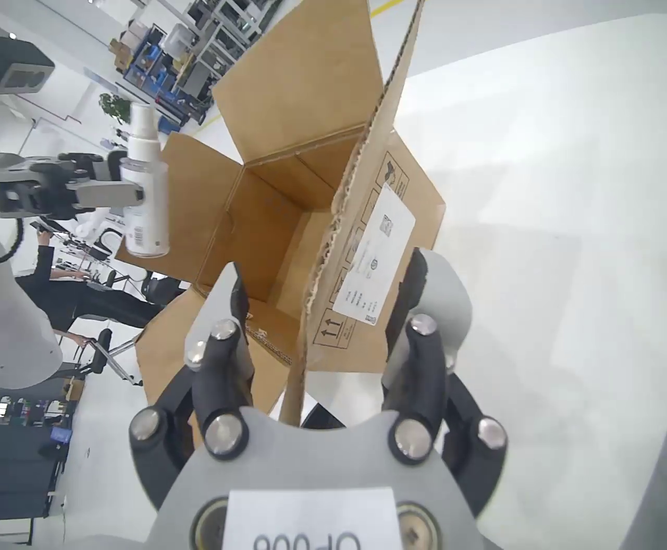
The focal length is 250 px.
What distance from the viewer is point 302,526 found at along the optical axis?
0.04 metres

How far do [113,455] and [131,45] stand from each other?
241.49 inches

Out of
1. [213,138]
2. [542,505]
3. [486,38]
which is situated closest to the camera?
[542,505]

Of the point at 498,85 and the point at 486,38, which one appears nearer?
the point at 498,85

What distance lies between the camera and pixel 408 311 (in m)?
0.09

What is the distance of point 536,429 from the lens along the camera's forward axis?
0.669 feet

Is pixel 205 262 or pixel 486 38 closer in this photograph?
pixel 205 262

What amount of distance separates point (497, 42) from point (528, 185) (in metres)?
1.58

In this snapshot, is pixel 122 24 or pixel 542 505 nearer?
pixel 542 505

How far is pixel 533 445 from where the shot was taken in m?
0.20

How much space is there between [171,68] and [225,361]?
20.504ft

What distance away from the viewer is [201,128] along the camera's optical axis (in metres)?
4.58

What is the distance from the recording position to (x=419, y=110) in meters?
0.42

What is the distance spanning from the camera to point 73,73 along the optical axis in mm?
4132

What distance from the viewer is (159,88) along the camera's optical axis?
14.758ft

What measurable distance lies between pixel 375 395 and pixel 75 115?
7.29 m

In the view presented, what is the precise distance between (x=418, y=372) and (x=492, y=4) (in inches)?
87.57

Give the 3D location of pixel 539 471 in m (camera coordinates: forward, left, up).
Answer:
(0.191, -0.187, -0.177)

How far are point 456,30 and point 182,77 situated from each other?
476.5cm

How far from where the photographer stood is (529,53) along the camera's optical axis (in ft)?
1.01

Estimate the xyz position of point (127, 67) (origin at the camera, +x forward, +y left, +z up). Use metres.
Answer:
(4.129, 3.476, 3.526)

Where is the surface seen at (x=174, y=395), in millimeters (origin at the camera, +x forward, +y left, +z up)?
(78, 48, -42)

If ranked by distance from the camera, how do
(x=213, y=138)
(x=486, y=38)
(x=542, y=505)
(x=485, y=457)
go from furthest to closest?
(x=213, y=138) → (x=486, y=38) → (x=542, y=505) → (x=485, y=457)
